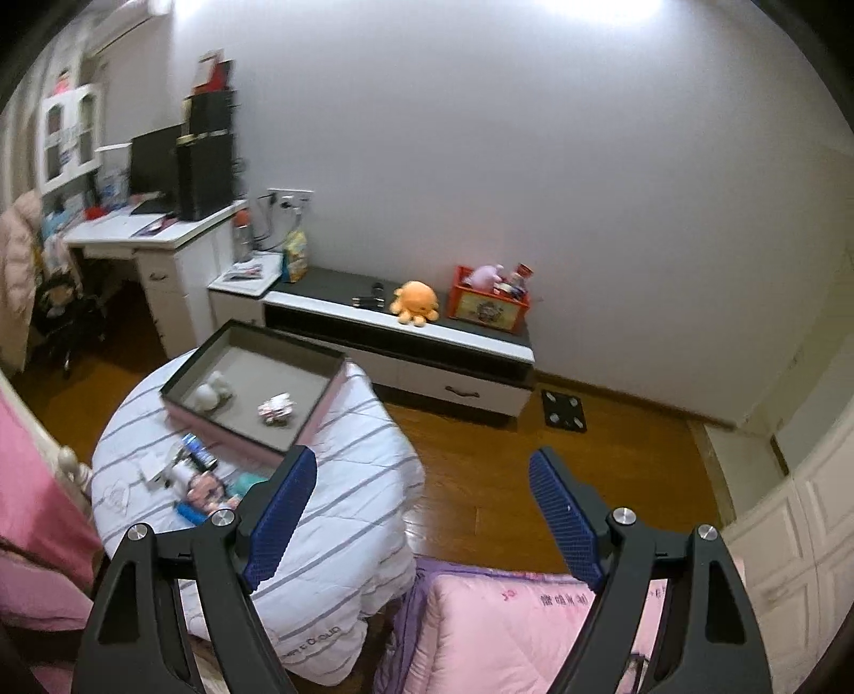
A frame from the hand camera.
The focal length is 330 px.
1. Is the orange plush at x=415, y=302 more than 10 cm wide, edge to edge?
Yep.
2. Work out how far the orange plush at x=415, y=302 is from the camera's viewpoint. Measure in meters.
1.295 m, roughly.
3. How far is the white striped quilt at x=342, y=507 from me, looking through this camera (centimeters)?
Around 43.0 cm.
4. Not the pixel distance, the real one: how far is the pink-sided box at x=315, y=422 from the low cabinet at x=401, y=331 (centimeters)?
Estimated: 83.0 cm.
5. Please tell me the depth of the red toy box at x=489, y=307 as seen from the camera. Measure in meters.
It's 1.355 m away.
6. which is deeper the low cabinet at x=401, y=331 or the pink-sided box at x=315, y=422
The low cabinet is farther.
